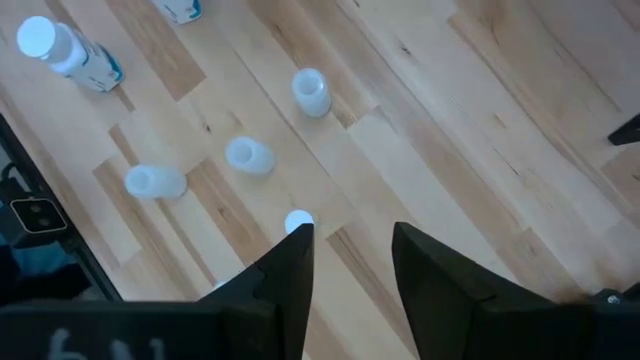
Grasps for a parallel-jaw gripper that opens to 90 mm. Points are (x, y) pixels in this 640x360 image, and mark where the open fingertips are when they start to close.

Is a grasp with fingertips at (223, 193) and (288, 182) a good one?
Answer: No

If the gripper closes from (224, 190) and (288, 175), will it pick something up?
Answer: No

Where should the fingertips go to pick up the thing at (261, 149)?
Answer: [[243, 182], [262, 132]]

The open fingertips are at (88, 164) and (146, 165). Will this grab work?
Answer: No

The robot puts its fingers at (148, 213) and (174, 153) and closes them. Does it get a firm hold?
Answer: Yes

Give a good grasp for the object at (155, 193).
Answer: [[156, 207], [161, 157]]

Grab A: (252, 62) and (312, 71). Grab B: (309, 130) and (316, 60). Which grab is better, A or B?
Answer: B

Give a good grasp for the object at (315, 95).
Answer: [[289, 106], [337, 84]]

